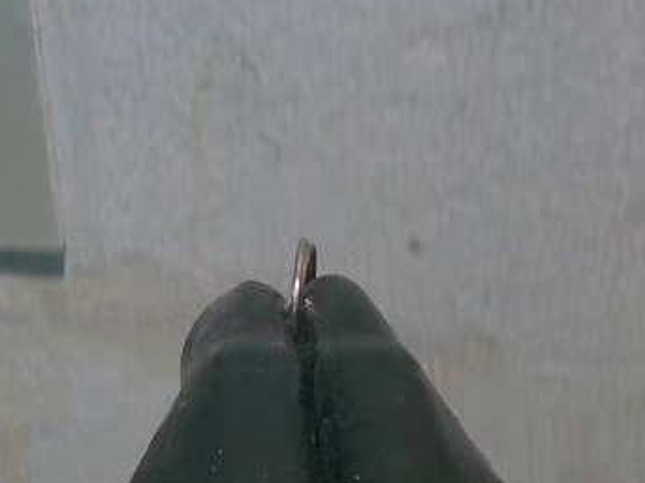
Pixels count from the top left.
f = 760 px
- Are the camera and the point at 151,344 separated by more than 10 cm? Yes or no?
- Yes
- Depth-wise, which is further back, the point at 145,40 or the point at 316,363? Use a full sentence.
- Of the two, the point at 145,40 and the point at 316,363, the farther is the point at 145,40.
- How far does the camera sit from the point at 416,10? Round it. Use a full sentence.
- The point at 416,10 appears at a camera distance of 18 cm.
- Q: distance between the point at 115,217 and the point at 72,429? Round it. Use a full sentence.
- The Euclidean distance from the point at 115,217 to the point at 72,429 measures 8 cm.
